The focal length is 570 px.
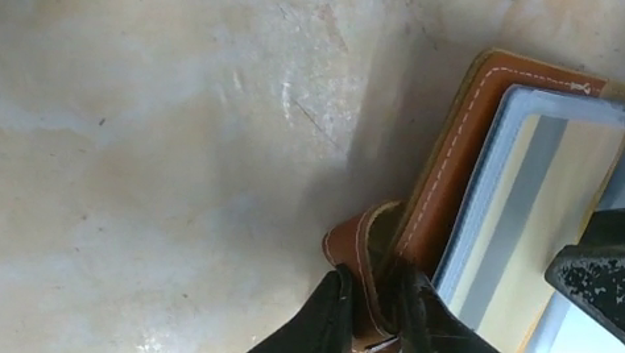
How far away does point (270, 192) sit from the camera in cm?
14.2

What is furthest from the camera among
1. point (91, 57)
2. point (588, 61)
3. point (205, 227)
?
point (588, 61)

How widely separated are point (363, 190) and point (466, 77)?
0.129 feet

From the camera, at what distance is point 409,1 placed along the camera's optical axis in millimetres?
134

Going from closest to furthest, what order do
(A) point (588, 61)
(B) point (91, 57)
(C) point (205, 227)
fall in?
(B) point (91, 57)
(C) point (205, 227)
(A) point (588, 61)

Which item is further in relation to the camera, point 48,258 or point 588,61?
point 588,61

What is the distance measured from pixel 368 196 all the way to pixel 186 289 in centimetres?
5.2

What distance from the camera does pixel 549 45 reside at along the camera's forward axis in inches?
6.03

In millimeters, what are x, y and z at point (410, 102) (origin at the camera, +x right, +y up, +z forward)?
(25, 19, 145)

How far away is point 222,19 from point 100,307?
0.073 meters

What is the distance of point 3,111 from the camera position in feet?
0.378

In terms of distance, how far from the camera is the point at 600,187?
0.161m

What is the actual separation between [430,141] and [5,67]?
9.7 cm

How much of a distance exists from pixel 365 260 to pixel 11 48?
87 mm

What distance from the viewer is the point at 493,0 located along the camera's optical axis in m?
0.142

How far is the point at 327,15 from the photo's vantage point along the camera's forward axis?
0.129 m

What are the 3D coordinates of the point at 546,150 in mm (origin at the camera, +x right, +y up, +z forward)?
(61, 7, 143)

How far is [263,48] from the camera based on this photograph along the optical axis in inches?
5.00

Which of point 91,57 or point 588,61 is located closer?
point 91,57

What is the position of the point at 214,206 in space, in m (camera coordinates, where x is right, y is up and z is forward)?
(-0.023, -0.007, 0.138)

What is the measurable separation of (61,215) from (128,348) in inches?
1.58

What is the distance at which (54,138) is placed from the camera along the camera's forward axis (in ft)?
0.395

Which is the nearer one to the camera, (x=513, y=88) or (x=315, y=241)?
(x=513, y=88)
